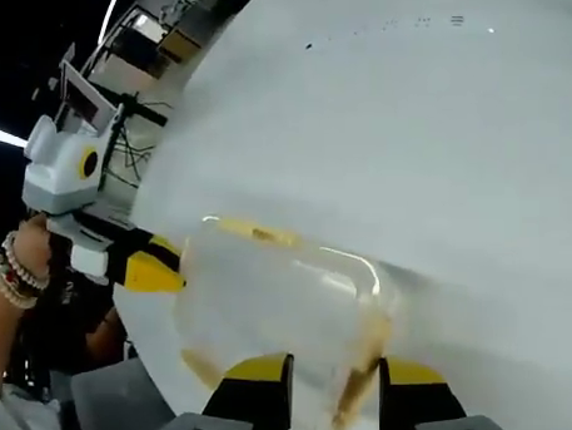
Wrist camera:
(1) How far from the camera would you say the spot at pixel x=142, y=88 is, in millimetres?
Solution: 4707
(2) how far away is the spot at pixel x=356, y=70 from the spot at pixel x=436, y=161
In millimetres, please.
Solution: 153
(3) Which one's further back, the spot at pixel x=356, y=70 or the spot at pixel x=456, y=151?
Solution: spot at pixel x=356, y=70
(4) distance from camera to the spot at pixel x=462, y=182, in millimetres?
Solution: 157
